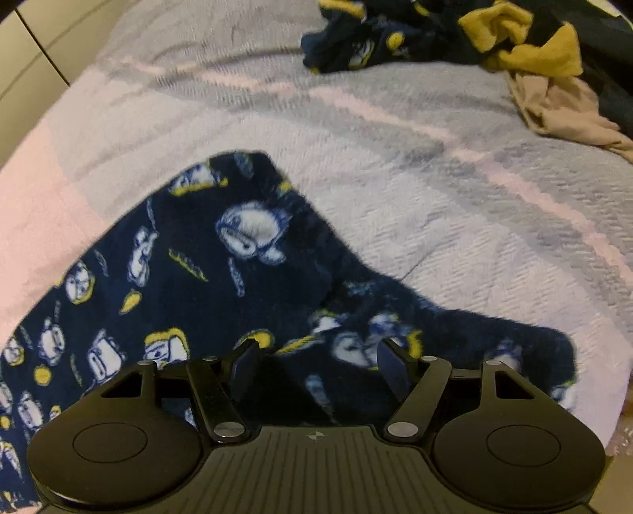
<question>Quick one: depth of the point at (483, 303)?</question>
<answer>around 143 millimetres</answer>
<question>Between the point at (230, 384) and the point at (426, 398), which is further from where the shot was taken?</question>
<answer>the point at (230, 384)</answer>
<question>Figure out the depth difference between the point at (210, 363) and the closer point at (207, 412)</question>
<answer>around 32 millimetres</answer>
